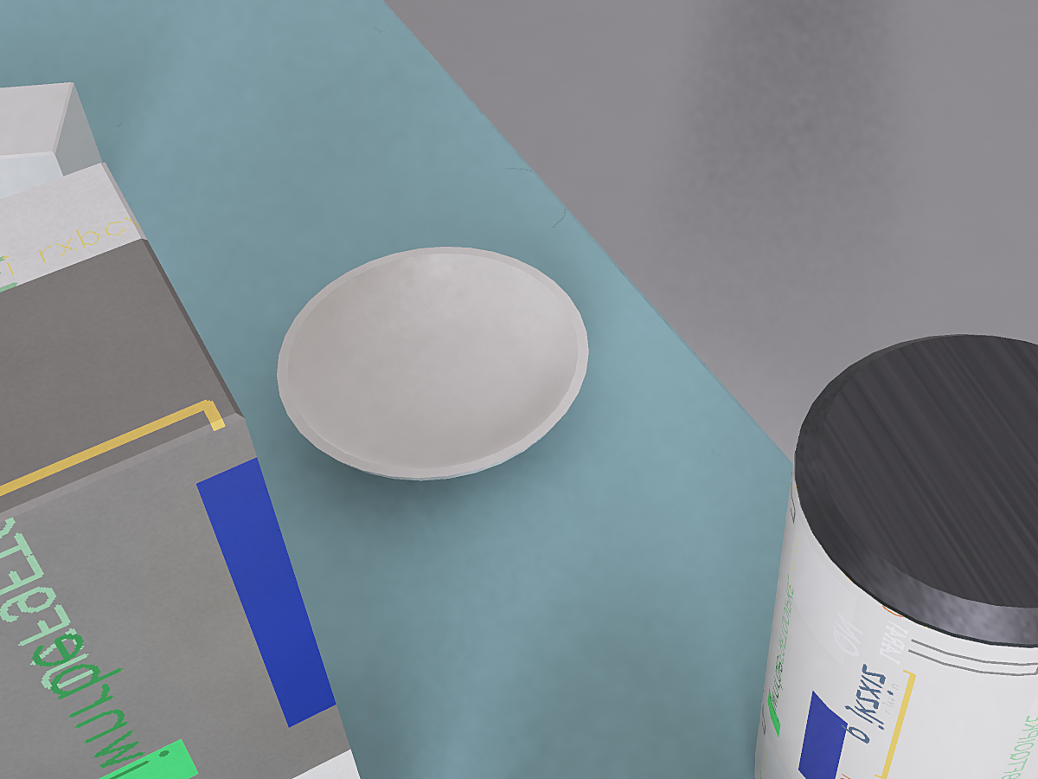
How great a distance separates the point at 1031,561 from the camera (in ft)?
0.74

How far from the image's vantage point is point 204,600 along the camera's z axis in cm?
21.7

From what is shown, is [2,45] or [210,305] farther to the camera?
[2,45]

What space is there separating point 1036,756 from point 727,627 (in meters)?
0.12

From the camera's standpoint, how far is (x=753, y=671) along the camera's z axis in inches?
13.93

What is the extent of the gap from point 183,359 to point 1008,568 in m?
0.13

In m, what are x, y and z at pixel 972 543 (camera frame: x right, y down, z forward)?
(0.073, 0.025, 0.229)

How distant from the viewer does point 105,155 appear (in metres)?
0.50

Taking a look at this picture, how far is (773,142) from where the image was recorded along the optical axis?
5.509 ft

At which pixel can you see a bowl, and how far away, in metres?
(432,363), 0.423 metres

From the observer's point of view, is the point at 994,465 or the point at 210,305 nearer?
the point at 994,465

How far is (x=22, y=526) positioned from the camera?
18.9cm

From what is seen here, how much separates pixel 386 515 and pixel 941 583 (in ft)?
0.65

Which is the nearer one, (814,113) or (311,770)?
(311,770)

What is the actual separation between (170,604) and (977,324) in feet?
4.47

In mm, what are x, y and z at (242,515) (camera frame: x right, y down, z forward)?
(-40, 18, 209)

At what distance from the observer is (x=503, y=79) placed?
179.2cm

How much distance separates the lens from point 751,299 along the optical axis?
1.51 m
